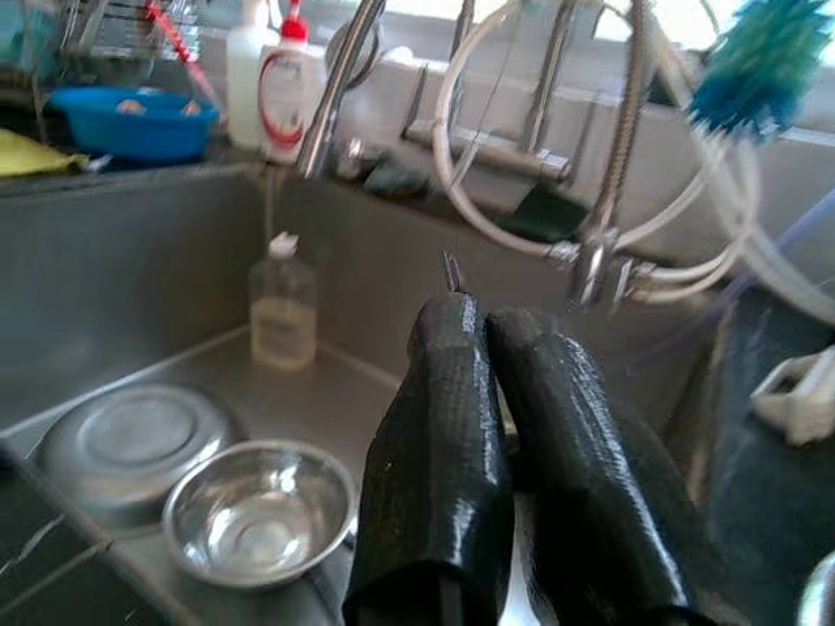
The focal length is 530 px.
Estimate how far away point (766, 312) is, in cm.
39.8
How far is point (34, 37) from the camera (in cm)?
62.0
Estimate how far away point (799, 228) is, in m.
0.404
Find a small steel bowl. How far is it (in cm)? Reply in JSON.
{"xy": [262, 511], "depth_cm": 45.8}
